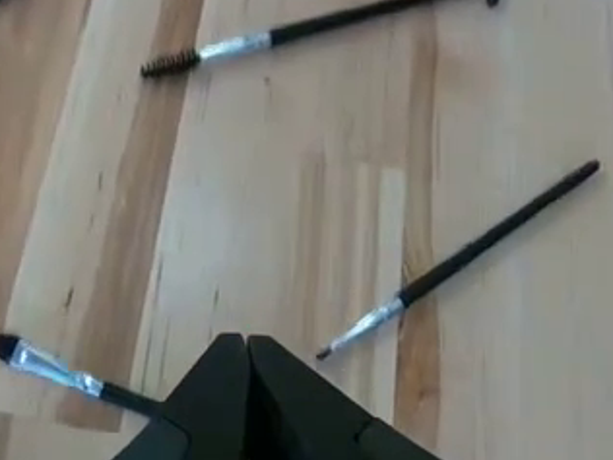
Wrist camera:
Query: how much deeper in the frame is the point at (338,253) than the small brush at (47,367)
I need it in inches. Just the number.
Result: 1.6
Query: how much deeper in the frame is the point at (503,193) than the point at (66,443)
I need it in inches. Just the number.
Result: 2.9
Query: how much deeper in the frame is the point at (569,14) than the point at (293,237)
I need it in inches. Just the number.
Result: 2.8
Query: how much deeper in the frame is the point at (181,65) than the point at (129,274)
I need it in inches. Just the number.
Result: 1.4
